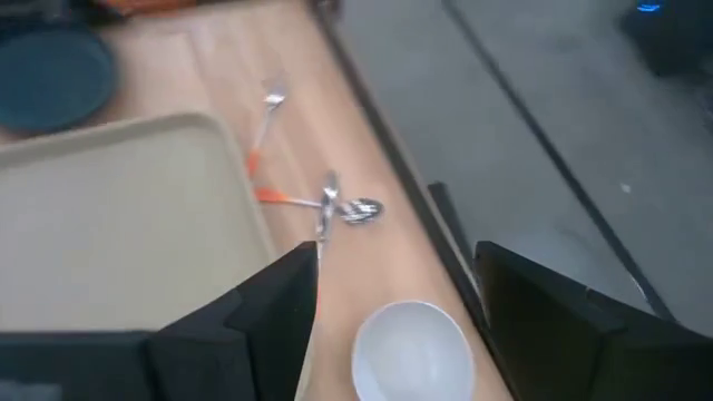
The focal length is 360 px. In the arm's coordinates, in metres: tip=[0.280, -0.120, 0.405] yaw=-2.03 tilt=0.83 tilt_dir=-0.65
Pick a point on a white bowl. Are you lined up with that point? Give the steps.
White bowl: pixel (410, 348)
Where the gripper would land if it went straight down: (301, 348)
Error right in the image ~ 0.148 m
Error up in the image ~ 0.002 m
Image right, in the arm's axes = (cos(yaw), sin(yaw)) = (cos(-2.03), sin(-2.03)) = (-0.443, -0.896)
Image up, in the arm's axes = (-sin(yaw), cos(yaw)) = (0.896, -0.443)
Move = error right * image right + error up * image up = 0.148 * (-0.443, -0.896) + 0.002 * (0.896, -0.443) = (-0.064, -0.133) m
New position = tip + move = (0.280, -0.120) + (-0.064, -0.133) = (0.216, -0.253) m
Distance to move = sqrt((-0.064)**2 + (-0.133)**2) = 0.148 m
Lined up (within 0.02 m)? 0.148 >= 0.02, so no
